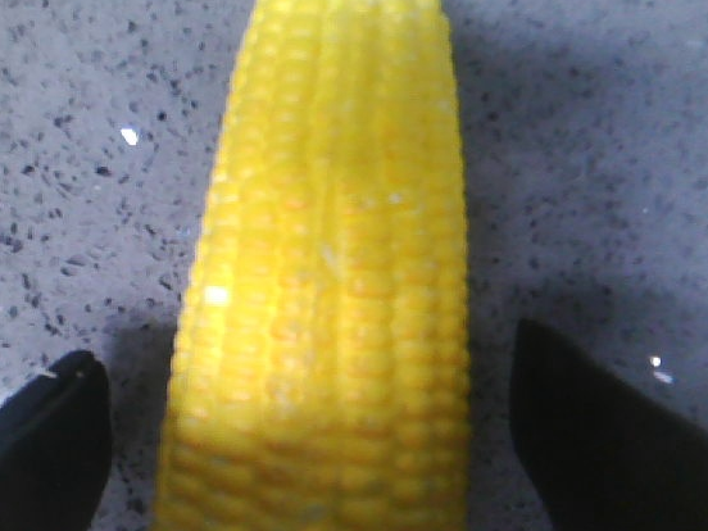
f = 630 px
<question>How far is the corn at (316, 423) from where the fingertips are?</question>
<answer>1.1in</answer>
